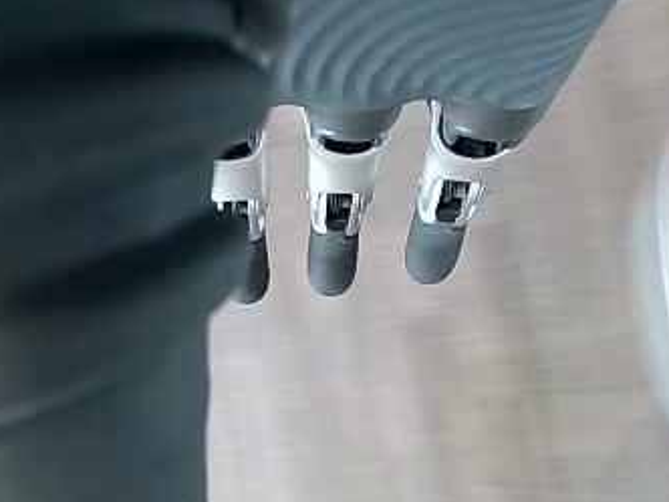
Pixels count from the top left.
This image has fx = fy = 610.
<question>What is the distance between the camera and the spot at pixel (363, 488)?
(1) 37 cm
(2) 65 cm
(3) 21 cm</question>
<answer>(2) 65 cm</answer>
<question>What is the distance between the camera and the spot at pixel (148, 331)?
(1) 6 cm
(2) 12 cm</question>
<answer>(1) 6 cm</answer>
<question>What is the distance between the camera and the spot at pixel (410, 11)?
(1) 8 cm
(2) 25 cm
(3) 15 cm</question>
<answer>(1) 8 cm</answer>
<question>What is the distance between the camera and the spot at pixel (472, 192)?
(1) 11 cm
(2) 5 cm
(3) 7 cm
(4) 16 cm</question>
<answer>(4) 16 cm</answer>
